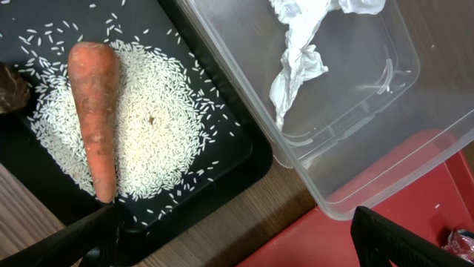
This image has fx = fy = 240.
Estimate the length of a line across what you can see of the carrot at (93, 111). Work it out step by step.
Physical size ≈ 12.4 cm
Endpoints: (93, 43), (93, 183)
Apparent size = 183 − 43 = 140 px
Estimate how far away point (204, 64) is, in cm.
23.2
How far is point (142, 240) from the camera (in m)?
0.247
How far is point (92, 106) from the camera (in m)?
0.195
